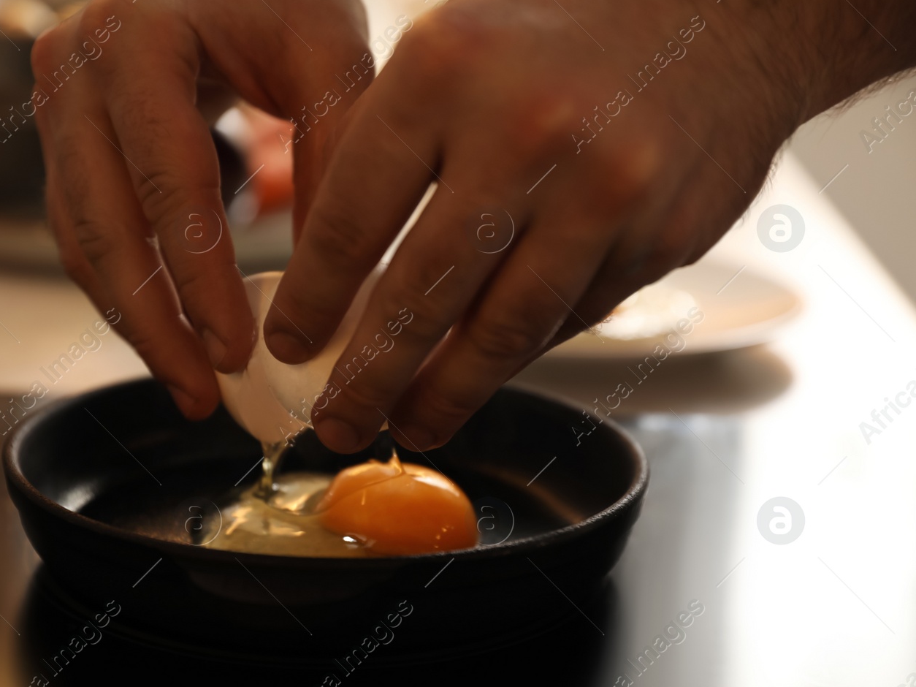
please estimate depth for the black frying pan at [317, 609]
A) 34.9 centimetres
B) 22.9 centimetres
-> A) 34.9 centimetres
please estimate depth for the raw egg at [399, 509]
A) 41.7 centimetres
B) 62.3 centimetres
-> A) 41.7 centimetres
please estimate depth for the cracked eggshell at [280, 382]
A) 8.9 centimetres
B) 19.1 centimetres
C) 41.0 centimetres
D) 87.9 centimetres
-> C) 41.0 centimetres
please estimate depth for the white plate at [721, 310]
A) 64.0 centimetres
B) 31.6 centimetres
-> A) 64.0 centimetres
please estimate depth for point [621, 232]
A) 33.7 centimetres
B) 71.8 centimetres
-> A) 33.7 centimetres
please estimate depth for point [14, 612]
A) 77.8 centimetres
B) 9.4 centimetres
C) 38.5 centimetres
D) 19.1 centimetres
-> C) 38.5 centimetres
